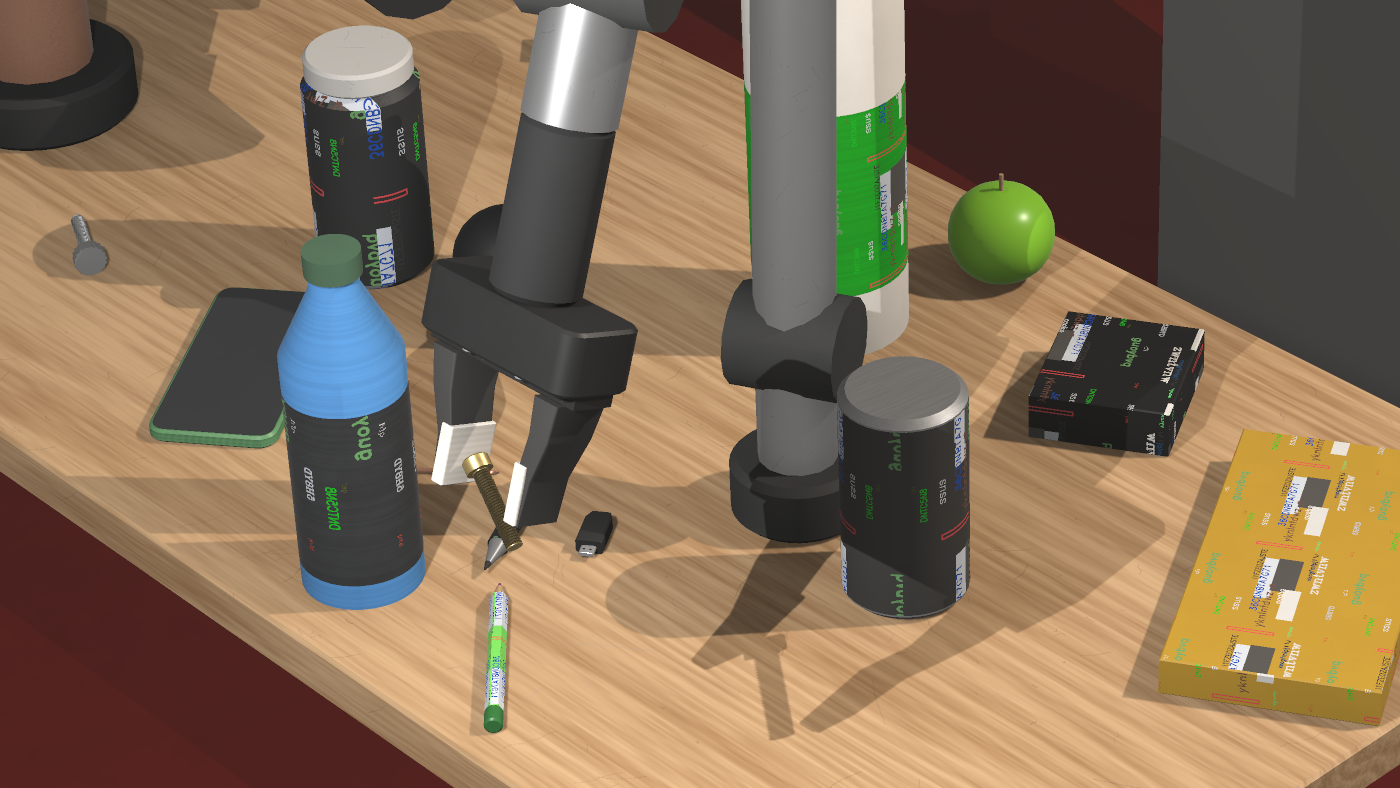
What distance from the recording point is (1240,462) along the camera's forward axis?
2.27 m

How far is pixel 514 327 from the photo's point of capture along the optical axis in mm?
1831

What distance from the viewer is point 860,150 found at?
7.691 feet

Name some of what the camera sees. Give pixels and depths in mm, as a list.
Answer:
- plug [594, 533]: 2267 mm
- box [1117, 383]: 2331 mm

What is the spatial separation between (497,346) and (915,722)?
39.7cm

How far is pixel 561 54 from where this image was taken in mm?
1799

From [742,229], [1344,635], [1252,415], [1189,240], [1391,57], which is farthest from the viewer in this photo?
[1189,240]

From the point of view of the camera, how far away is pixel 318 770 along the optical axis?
357.9cm

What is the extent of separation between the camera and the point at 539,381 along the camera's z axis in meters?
1.82

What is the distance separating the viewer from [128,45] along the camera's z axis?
268.3cm

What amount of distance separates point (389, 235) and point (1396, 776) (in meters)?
1.34

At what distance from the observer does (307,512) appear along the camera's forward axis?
221.1 cm

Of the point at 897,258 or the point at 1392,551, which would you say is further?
the point at 897,258

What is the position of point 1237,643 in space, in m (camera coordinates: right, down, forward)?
(0.266, 0.123, 2.144)

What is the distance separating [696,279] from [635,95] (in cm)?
22.1

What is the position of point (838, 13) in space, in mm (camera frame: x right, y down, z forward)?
(73, -201, 2295)

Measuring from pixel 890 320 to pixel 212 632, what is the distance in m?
1.45

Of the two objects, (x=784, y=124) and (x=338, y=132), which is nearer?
(x=784, y=124)
